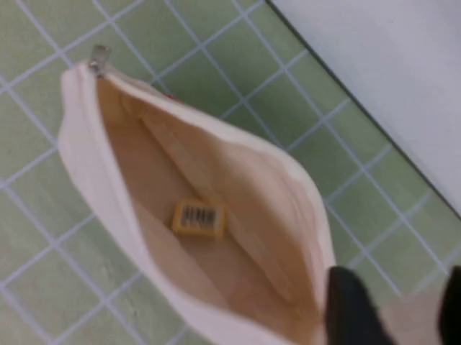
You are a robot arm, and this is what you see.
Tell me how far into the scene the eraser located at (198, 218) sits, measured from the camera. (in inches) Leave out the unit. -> 12
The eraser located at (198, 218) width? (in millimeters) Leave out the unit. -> 24
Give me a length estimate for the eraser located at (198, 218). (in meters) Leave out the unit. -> 0.04
